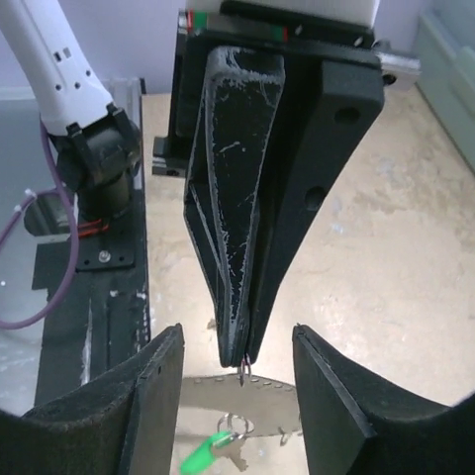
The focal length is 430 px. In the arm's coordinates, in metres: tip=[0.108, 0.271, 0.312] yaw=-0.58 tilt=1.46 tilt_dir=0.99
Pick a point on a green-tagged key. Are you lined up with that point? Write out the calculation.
Green-tagged key: at (223, 445)
Where the gripper would land if it went straight down: (235, 354)
Gap right in the picture ≈ -0.002 m
Gap up in the picture ≈ 0.020 m, after correcting for the viewing angle (in raw pixels, the point is below the landing spot)
Picture right, in the arm's axes = (cos(yaw), sin(yaw)) = (cos(-0.58), sin(-0.58)) = (0.836, -0.548)
Picture up, in the arm's axes = (-sin(yaw), cos(yaw)) = (0.548, 0.836)
Move = gap right × picture right + gap up × picture up = -0.002 × (0.836, -0.548) + 0.020 × (0.548, 0.836) = (0.009, 0.018) m
Goal = tip + move = (0.108, 0.271) + (0.009, 0.018) = (0.117, 0.289) m
Length of the move = √(0.009² + 0.018²) = 0.02012 m
Lined up (within 0.02 m)? 0.02012 ≥ 0.02, so no
